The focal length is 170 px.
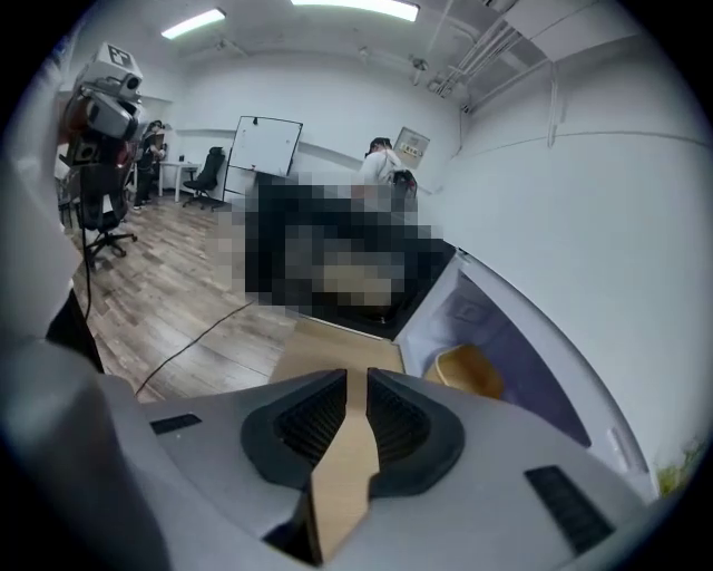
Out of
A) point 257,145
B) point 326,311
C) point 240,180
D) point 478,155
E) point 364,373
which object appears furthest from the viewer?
point 240,180

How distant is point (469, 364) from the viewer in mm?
286

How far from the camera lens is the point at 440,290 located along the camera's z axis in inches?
11.17

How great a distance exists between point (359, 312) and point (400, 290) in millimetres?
93

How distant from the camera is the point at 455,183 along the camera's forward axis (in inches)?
70.68

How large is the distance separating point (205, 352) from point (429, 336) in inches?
45.04

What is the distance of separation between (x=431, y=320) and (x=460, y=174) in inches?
91.87

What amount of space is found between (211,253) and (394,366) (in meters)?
1.990

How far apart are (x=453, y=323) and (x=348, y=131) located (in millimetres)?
2866

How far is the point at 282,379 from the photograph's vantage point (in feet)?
0.740

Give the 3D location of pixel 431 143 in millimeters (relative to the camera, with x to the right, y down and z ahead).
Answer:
(1141, -2159, 2003)

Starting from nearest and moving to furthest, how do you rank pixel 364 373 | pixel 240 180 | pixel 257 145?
pixel 364 373 → pixel 257 145 → pixel 240 180

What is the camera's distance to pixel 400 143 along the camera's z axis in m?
2.044

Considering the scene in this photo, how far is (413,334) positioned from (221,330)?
1.159m

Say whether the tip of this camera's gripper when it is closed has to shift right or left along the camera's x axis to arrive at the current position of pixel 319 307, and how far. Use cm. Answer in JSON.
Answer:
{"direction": "left", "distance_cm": 6.8}

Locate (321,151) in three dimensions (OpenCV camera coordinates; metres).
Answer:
(-0.534, -2.003, 2.114)

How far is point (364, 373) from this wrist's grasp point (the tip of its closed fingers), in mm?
213

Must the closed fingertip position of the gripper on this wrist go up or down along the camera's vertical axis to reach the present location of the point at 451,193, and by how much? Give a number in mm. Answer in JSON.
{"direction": "up", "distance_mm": 1201}

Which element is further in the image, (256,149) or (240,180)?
(240,180)

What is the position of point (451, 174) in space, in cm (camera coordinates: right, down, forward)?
(134.0, -155.8, 195.2)

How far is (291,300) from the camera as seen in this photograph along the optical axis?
1.037 ft

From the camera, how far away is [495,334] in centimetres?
34.6

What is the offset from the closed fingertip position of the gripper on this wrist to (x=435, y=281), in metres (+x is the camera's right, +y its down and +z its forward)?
(0.145, -0.058, 0.176)

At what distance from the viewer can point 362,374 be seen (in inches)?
11.21

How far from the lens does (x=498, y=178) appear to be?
106.6 cm

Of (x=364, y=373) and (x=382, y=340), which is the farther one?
(x=382, y=340)

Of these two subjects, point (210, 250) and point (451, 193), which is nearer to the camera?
point (210, 250)
